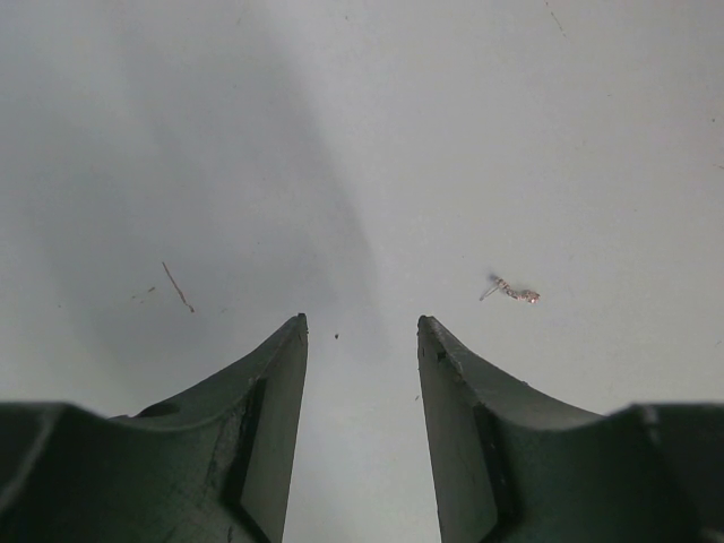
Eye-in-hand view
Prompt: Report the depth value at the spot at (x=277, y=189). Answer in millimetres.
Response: 193 millimetres

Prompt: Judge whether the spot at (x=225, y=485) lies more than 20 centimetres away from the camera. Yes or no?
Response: no

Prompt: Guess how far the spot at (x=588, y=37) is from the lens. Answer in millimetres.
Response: 197 millimetres

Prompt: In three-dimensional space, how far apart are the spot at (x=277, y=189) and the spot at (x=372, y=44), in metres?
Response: 0.074 metres

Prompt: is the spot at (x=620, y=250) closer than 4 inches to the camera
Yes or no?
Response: no

